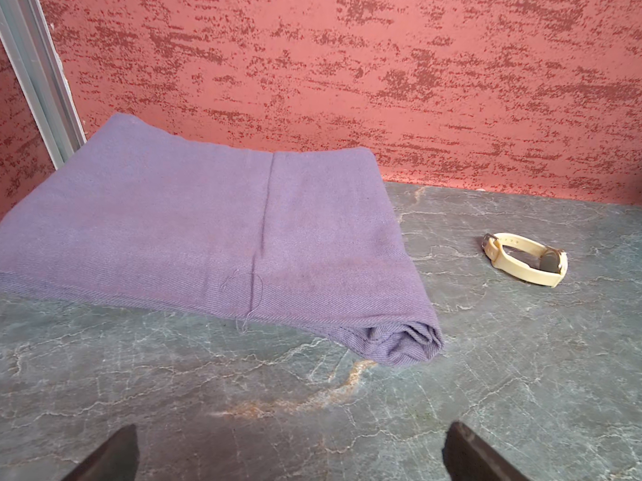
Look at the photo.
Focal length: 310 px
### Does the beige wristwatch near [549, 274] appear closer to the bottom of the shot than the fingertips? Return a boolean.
false

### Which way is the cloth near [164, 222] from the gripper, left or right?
left

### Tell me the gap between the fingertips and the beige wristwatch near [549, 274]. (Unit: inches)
12.1 in

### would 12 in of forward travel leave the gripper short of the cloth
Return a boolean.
false

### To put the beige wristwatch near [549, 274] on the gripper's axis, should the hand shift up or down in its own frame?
down

